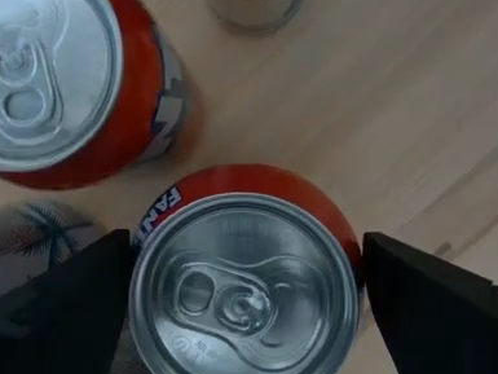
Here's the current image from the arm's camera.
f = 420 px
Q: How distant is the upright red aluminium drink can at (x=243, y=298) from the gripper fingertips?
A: Around 2.2 centimetres.
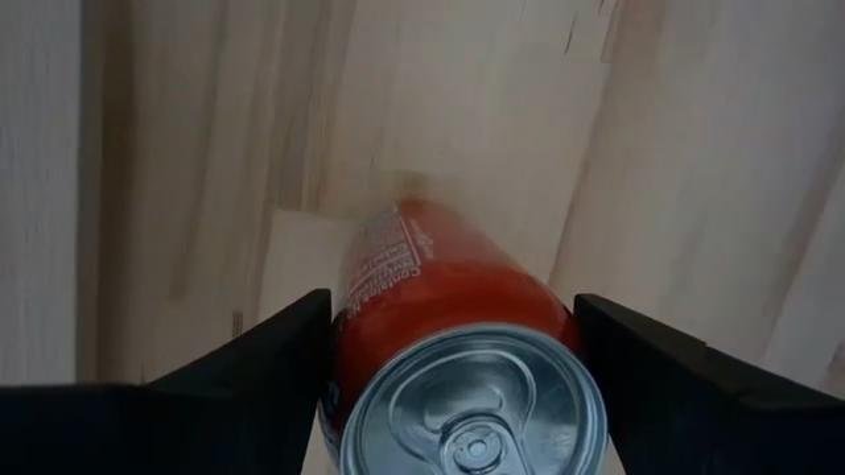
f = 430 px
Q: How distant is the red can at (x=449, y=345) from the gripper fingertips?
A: Around 2.8 centimetres.
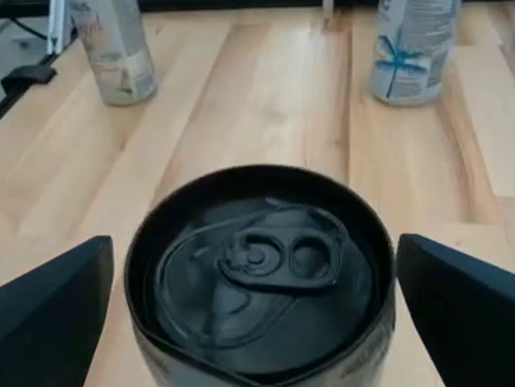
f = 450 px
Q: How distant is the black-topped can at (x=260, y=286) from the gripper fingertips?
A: Around 2.1 centimetres.
